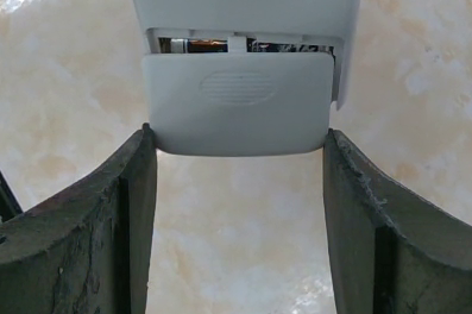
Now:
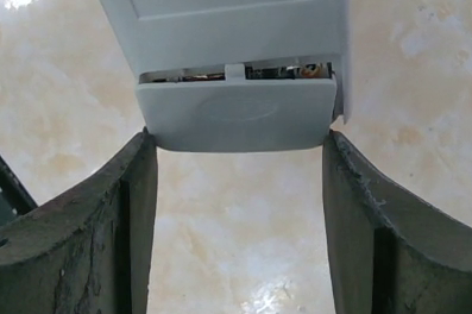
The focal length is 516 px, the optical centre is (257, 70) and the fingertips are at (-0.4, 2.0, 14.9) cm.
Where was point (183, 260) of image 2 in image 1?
[166, 280]
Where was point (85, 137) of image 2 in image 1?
[81, 140]
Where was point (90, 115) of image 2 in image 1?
[90, 118]
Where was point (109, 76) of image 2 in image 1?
[115, 80]
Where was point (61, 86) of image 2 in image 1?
[63, 85]
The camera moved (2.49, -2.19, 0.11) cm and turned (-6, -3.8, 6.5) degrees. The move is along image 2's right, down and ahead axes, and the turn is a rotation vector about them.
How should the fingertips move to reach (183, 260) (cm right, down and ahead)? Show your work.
Match in image 1: (166, 280)
Lens distortion: small
With the camera's turn undone = (166, 280) rotated by (6, 3.8, -6.5) degrees = (224, 225)
Shift in x = 224 - 183 = 41 px
Pixels from centre = 224 - 257 = -33 px
Depth = (focal length × move right - pixels from centre × move ahead) / shift = (516 × 2.49 - (-33) × 0.11) / 41 = (1284.84 - (-3.63)) / 41 = 1288.47 / 41 = 31.4 cm
Right of the camera = (x - centre x) × depth / focal length = (183 - 257) × 31.4 / 516 = -4.5 cm
Down from the camera = (y - centre y) × depth / focal length = (260 - 70) × 31.4 / 516 = 11.6 cm
Offset = (right, down, depth) - fingertips = (-4.5, 11.6, 31.4) - (-0.4, 2.0, 14.9) = (-4.1, 9.6, 16.5) cm
Between the fingers? no
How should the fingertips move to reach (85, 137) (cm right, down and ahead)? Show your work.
Match in image 1: (81, 140)
Lens distortion: small
With the camera's turn undone = (81, 140) rotated by (6, 3.8, -6.5) degrees = (126, 102)
Shift in x = 126 - 85 = 41 px
Pixels from centre = 126 - 257 = -131 px
Depth = (focal length × move right - pixels from centre × move ahead) / shift = (516 × 2.49 - (-131) × 0.11) / 41 = (1284.84 - (-14.41)) / 41 = 1299.25 / 41 = 31.7 cm
Right of the camera = (x - centre x) × depth / focal length = (85 - 257) × 31.7 / 516 = -10.6 cm
Down from the camera = (y - centre y) × depth / focal length = (137 - 70) × 31.7 / 516 = 4.1 cm
Offset = (right, down, depth) - fingertips = (-10.6, 4.1, 31.7) - (-0.4, 2.0, 14.9) = (-10.2, 2.1, 16.8) cm
Between the fingers? no
